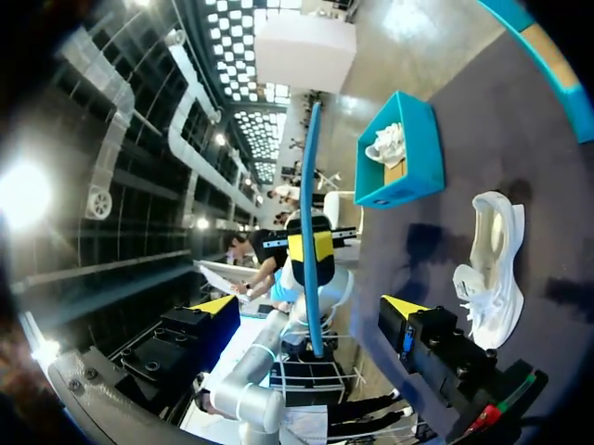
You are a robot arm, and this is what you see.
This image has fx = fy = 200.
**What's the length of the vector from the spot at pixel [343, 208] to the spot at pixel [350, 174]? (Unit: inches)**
45.4 inches

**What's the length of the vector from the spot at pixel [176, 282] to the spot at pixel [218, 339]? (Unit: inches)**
274.2 inches

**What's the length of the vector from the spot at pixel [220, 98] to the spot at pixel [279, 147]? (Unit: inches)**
129.5 inches

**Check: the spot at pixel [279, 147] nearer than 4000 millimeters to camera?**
no

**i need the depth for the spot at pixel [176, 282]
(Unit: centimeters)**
521.3 centimeters

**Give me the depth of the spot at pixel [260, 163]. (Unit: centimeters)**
762.7 centimeters

